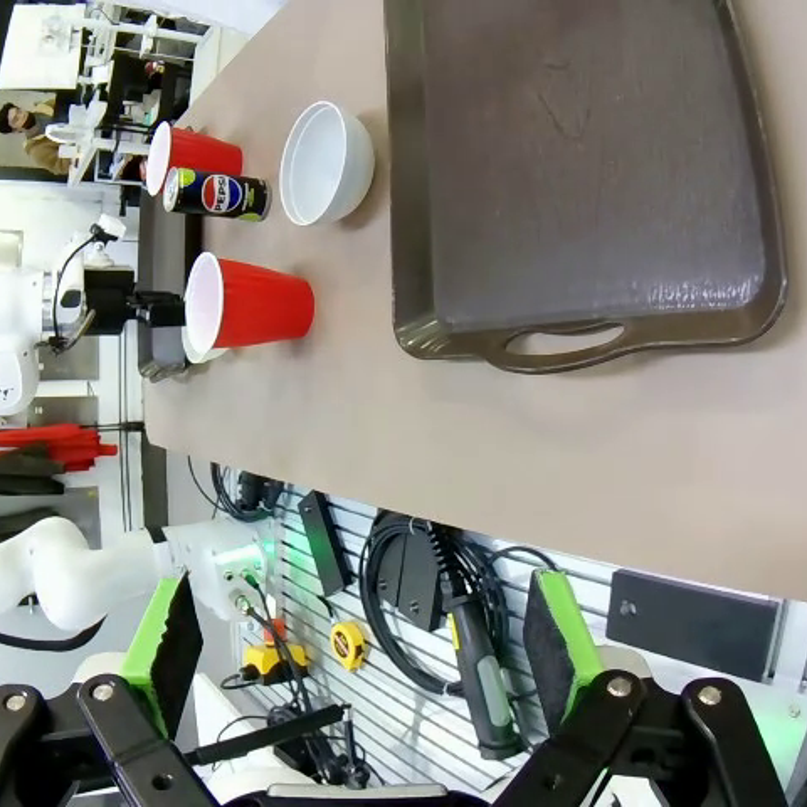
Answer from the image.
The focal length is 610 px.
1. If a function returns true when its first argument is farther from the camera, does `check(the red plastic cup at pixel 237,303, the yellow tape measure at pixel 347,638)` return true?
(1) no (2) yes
(1) no
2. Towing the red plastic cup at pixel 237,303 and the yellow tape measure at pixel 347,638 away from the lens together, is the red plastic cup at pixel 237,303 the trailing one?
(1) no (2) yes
(2) yes
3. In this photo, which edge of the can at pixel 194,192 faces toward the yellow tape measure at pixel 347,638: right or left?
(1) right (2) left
(1) right
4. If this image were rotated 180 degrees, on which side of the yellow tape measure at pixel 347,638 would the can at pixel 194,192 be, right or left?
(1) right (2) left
(1) right
